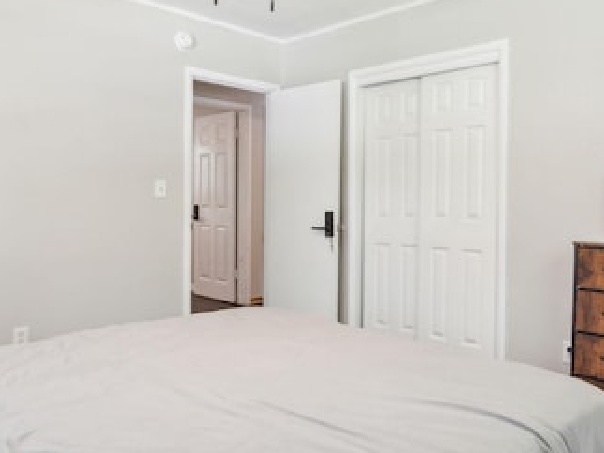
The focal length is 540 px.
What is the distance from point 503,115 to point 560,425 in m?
2.28

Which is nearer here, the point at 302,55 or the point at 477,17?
the point at 477,17

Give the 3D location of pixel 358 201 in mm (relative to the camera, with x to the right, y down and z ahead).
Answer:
(431, -195, 4039)

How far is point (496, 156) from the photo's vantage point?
322 cm

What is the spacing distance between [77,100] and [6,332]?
55.6 inches

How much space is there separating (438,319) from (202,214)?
3637 millimetres

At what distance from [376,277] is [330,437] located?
284 cm

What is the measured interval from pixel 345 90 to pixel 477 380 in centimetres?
296

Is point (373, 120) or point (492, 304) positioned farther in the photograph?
point (373, 120)

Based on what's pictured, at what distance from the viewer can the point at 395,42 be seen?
373 centimetres

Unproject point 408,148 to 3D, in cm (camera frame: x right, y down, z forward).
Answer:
(76, -55, 374)

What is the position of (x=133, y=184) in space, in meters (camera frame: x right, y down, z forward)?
(-1.10, -0.29, 3.74)

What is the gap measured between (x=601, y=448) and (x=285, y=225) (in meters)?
3.25

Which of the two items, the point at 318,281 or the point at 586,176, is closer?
the point at 586,176

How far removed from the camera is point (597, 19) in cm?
273

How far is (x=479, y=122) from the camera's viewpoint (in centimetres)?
331

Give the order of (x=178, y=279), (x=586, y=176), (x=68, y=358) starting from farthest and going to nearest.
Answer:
(x=178, y=279) → (x=586, y=176) → (x=68, y=358)

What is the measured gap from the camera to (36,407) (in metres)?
1.42

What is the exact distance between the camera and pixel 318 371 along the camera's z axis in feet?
5.35

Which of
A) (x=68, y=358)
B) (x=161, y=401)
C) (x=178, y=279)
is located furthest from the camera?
(x=178, y=279)

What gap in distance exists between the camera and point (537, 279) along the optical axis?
3.01 metres

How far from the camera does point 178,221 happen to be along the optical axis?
394 cm

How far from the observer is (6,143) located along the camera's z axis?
3.23 meters
